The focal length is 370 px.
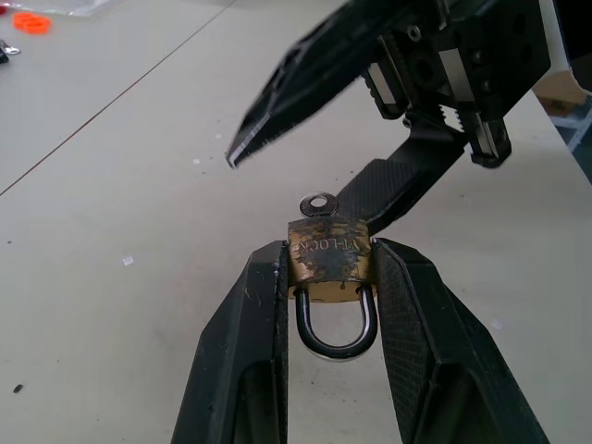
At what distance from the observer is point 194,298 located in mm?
178

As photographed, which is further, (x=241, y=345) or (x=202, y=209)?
(x=202, y=209)

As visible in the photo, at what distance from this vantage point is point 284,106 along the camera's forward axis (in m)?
0.09

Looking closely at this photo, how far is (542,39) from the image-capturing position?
0.11m

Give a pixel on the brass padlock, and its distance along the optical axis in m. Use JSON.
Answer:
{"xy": [328, 254], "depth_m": 0.093}

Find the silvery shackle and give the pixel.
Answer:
(338, 327)

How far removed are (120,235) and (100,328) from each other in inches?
2.28

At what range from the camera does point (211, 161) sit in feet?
0.85

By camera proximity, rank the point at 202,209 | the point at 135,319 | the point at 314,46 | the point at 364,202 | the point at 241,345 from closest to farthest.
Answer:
the point at 241,345, the point at 314,46, the point at 364,202, the point at 135,319, the point at 202,209

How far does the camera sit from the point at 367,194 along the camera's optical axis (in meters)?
0.13

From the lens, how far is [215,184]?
0.24m

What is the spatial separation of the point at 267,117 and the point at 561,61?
98 mm

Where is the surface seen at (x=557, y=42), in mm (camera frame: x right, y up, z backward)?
(82, 57, -113)

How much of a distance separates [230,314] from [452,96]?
102 millimetres

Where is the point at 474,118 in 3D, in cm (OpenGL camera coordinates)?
(5.9, 3.4, -11.9)

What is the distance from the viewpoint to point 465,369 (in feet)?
0.19

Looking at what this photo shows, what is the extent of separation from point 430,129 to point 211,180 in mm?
150

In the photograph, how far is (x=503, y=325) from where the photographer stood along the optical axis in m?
0.18

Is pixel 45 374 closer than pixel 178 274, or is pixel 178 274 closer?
pixel 45 374

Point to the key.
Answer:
[319, 204]
